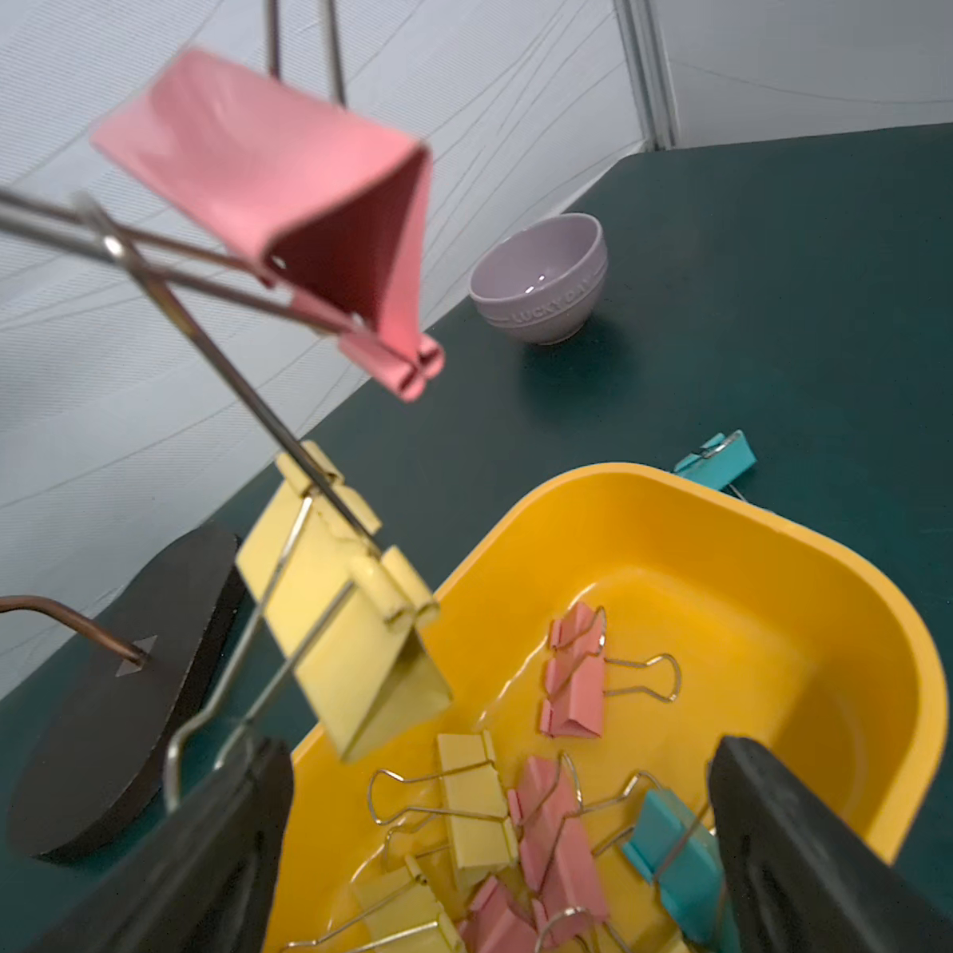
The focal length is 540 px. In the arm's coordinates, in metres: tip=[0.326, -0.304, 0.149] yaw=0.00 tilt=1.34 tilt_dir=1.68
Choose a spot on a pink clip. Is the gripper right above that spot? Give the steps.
Pink clip: pixel (496, 930)
Going straight down, the gripper lands at: (665, 927)
Gap right in the image ~ -0.053 m
Gap up in the image ~ 0.000 m
Image right, in the arm's axes = (cos(yaw), sin(yaw)) = (cos(0.00), sin(0.00)) = (1.000, 0.000)
Image up, in the arm's axes = (-sin(yaw), cos(yaw)) = (0.000, 1.000)
Move = gap right * image right + gap up * image up = -0.053 * (1.000, 0.000) + 0.000 * (0.000, 1.000) = (-0.053, 0.000) m
New position = tip + move = (0.326, -0.304) + (-0.053, 0.000) = (0.273, -0.304) m
Length of the move = sqrt((-0.053)**2 + 0.000**2) = 0.053 m
Lined up (within 0.02 m)? 0.053 >= 0.02, so no
